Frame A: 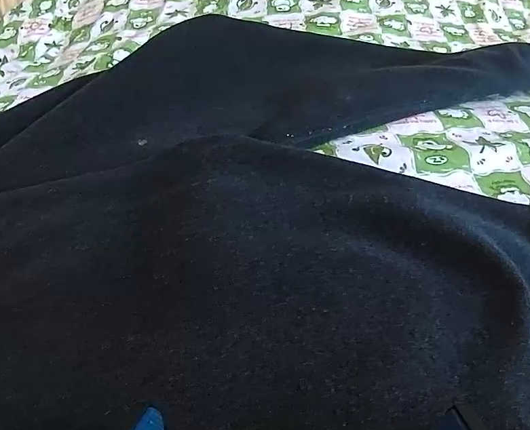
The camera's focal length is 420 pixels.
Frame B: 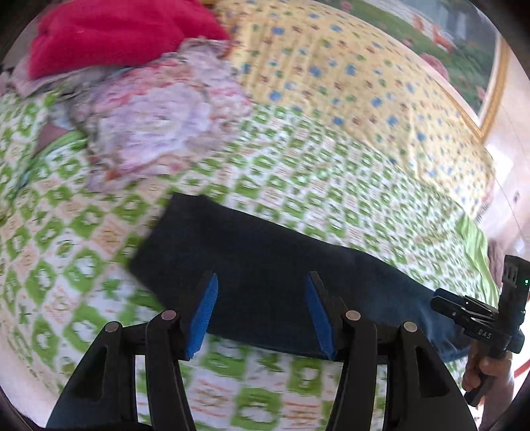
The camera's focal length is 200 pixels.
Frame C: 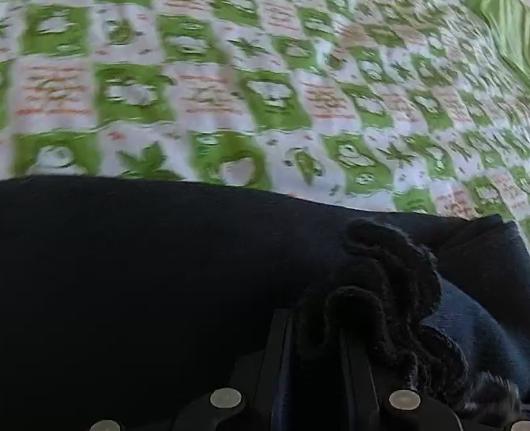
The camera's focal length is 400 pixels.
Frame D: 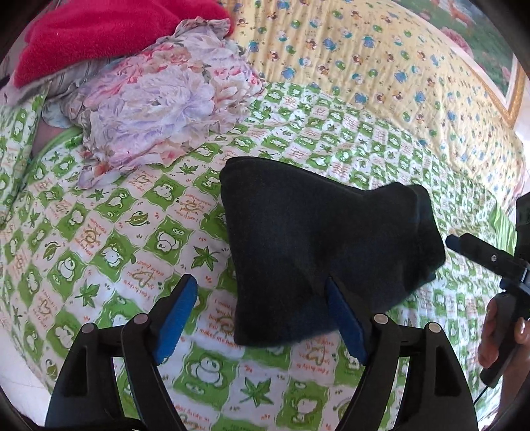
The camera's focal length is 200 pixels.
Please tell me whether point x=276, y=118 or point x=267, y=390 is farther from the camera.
point x=276, y=118

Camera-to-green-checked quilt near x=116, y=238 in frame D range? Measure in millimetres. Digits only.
161

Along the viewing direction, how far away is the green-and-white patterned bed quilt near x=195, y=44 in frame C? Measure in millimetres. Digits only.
213

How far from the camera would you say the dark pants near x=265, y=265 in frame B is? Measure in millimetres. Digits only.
227

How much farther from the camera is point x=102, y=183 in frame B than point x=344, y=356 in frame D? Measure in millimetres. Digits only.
90

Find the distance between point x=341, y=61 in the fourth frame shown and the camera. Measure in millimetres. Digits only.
365

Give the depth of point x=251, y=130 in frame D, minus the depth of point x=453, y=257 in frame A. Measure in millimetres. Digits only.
173

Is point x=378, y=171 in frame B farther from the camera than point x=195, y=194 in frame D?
Yes

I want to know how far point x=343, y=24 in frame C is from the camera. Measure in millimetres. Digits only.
303

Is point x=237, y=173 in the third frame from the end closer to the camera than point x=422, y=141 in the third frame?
No

